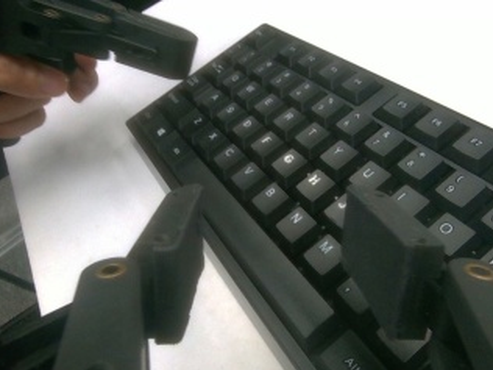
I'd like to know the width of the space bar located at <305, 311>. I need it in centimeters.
1.8
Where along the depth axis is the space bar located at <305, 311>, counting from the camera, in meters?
0.126
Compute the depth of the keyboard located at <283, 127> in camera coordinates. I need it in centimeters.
18.1
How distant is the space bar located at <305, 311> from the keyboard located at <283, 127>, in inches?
3.8
